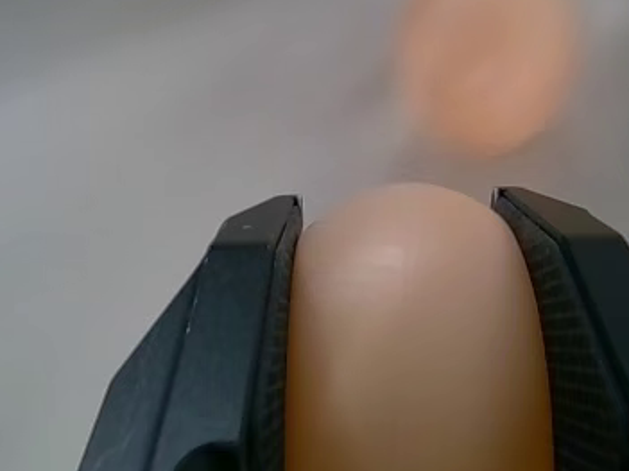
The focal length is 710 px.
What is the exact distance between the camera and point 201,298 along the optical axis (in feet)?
0.234

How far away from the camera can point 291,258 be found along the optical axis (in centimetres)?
8.5

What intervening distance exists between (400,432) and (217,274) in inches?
0.94

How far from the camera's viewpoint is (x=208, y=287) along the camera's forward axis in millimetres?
72

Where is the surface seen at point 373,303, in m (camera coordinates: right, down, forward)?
(0.006, 0.007, 0.075)

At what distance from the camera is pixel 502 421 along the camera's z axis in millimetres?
72

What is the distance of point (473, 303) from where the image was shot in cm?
7.6

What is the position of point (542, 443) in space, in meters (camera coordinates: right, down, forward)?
(0.023, 0.021, 0.073)

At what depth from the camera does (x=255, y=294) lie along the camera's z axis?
71mm

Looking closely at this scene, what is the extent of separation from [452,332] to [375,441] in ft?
0.043

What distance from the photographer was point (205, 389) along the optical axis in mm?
63

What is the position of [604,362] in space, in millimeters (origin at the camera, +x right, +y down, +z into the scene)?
(26, 11, 63)

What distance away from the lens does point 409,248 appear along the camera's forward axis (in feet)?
0.261

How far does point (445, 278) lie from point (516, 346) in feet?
0.034

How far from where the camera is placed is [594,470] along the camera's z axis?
0.208 ft

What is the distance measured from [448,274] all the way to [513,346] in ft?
0.033
